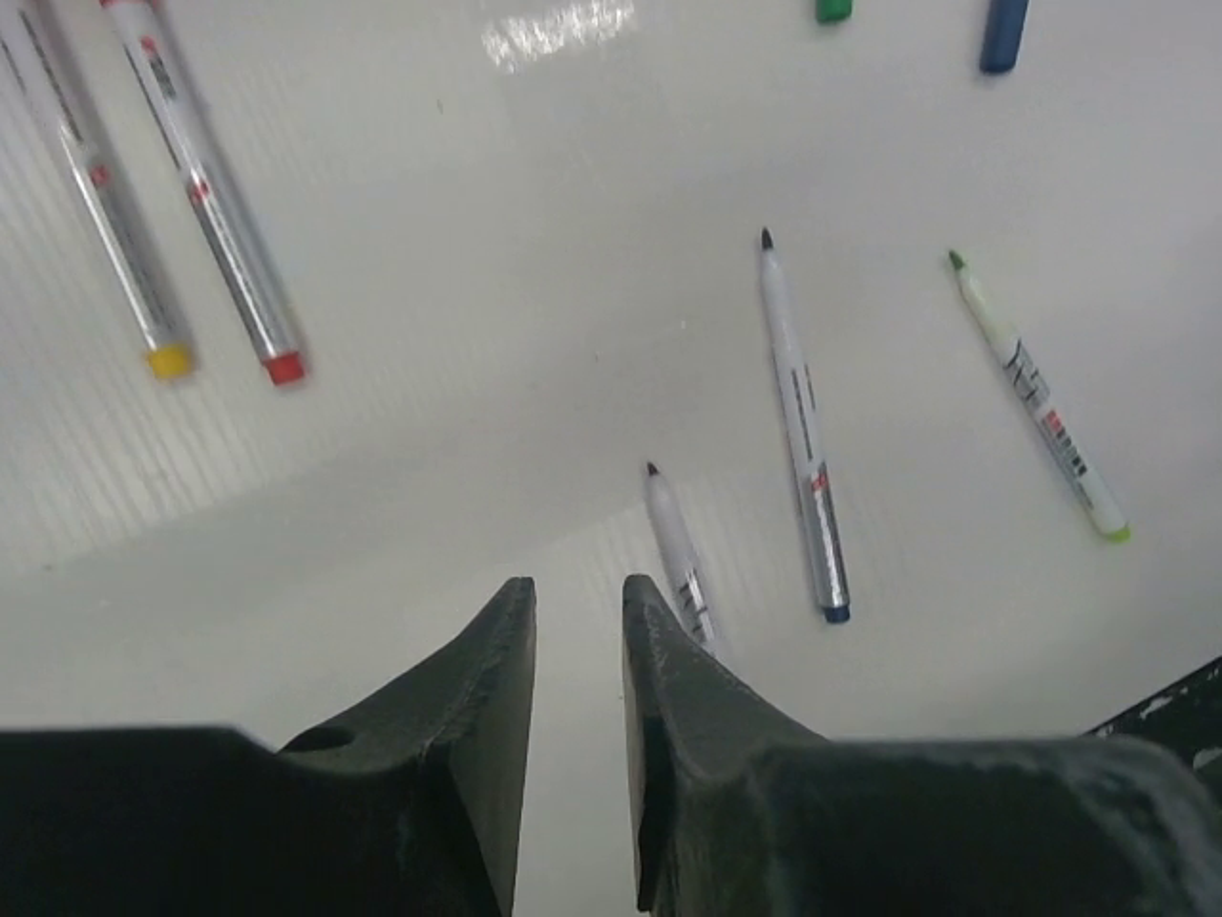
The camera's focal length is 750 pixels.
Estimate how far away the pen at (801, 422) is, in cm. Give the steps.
Real size ≈ 13.3 cm
Edges: (768, 231), (836, 621)
Size in the image = √((836 - 768)² + (621 - 231)²) = 396 px
Distance = focal length · real size / size in the image = 750 · 13.3 / 396 = 25.2 cm
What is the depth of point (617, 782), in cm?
25.1
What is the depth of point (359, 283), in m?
0.211
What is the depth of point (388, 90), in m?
0.207
